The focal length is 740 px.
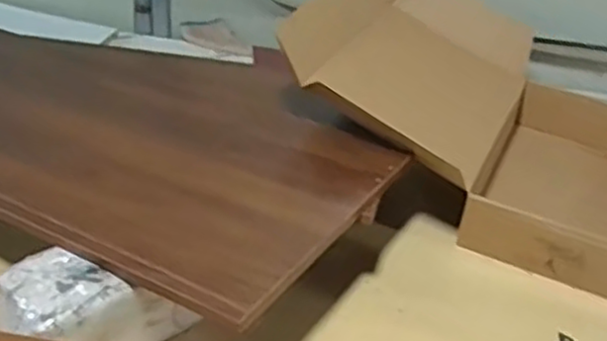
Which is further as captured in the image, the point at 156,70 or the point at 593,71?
the point at 593,71

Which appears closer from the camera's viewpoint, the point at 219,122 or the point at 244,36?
the point at 219,122

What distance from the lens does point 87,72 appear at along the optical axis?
3.758 feet

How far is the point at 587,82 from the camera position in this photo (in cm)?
137.1

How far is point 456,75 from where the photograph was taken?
1127 millimetres

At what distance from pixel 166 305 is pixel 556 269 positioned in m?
0.473

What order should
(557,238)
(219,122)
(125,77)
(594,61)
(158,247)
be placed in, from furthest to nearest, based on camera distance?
(594,61) → (125,77) → (219,122) → (557,238) → (158,247)

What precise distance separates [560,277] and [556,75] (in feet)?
1.973

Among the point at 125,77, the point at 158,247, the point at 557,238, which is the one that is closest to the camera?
the point at 158,247

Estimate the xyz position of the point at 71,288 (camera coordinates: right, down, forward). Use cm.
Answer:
(-22.0, 11.2, 70.9)

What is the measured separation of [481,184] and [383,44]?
0.256 metres

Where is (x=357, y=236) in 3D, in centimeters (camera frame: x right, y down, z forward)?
(7.1, 8.6, 95.9)

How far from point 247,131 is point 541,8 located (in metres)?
0.700

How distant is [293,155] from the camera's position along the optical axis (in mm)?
960

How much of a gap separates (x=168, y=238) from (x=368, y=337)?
0.246 meters

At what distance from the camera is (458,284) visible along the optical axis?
91.3 cm

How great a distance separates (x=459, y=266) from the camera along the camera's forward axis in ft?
3.075

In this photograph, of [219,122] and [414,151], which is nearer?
[414,151]

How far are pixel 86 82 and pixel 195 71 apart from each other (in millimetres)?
163

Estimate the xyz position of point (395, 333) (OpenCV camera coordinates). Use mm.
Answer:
(104, 184, 831)

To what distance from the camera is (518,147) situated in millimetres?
1155

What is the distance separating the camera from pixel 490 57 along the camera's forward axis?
1184 mm

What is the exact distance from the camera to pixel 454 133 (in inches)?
39.37
